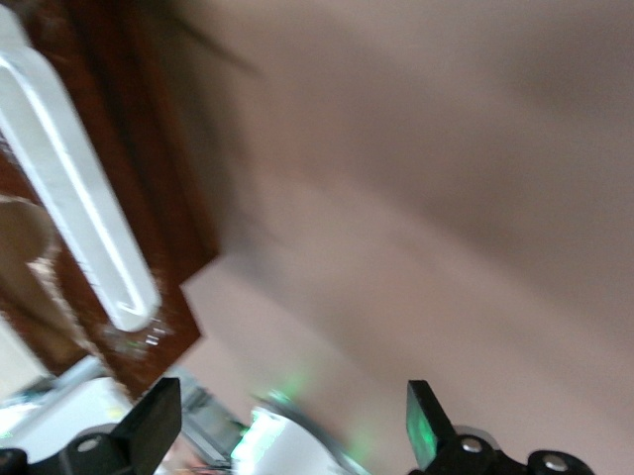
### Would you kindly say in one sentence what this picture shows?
It shows a blurry, tilted view of a reddish-brown piece with a long white bar on it, next to a plain pinkish-beige surface, with black gripper parts along the bottom edge.

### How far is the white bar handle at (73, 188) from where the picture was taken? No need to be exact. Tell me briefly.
The white bar handle at (73, 188) has a depth from the camera of 25 cm.

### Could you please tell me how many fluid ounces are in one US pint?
16 fluid ounces

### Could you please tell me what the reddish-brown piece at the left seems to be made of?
Wood, by its look

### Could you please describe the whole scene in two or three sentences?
A plain pinkish-beige surface with soft shadows fills most of the view, and a dark reddish-brown piece carrying a rounded white bar is at the left. Along the bottom are black gripper parts, some white and grey objects that are hard to identify, and a green glow. The picture is tilted and rather blurry.

